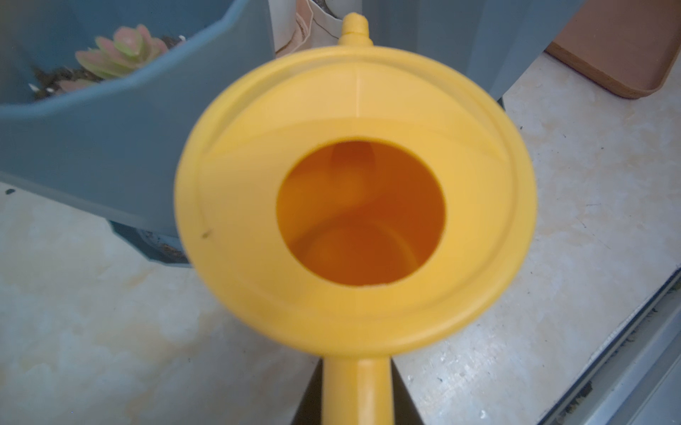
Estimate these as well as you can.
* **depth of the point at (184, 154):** 6.3 centimeters.
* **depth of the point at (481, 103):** 6.8 centimeters.
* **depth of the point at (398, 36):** 14.3 centimeters.
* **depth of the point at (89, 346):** 14.4 centimeters.
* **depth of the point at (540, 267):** 19.4 centimeters.
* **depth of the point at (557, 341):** 17.5 centimeters.
